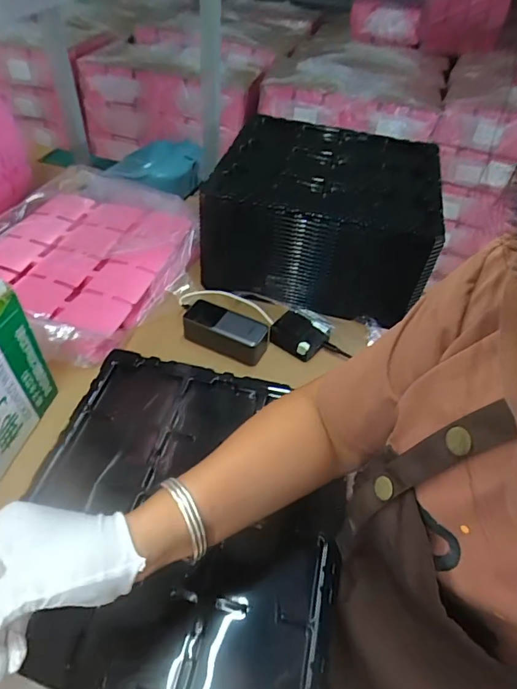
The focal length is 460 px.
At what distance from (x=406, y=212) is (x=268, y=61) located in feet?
5.84

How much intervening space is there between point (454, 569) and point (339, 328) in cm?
50.1

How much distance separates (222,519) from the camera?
35.5cm

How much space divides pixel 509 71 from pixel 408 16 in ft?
2.06

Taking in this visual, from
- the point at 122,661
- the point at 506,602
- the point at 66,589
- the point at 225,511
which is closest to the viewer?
the point at 506,602

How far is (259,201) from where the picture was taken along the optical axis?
691mm

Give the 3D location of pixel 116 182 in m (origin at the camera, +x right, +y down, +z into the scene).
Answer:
(-0.291, -0.333, 0.937)

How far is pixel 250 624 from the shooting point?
0.43 meters

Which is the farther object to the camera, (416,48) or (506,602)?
(416,48)

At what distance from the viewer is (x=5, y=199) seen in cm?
88.3

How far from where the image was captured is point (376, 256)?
2.319 feet

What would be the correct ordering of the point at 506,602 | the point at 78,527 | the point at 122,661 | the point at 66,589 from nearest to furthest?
the point at 506,602
the point at 66,589
the point at 78,527
the point at 122,661

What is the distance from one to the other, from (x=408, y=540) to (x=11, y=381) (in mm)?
477

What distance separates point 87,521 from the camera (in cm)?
31.2

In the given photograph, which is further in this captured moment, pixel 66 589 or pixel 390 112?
pixel 390 112

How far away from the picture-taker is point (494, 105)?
161.2cm

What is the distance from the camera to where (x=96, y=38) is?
207.9 centimetres

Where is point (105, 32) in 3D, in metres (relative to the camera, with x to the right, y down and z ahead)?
(-0.690, -1.404, 2.053)

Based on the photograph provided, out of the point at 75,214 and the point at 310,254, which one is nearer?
the point at 310,254

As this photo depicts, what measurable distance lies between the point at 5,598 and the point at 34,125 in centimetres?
194.3

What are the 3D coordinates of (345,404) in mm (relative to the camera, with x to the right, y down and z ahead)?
(75, 51, 390)

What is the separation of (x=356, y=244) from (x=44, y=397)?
49.8 cm

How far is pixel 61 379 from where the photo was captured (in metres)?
0.66
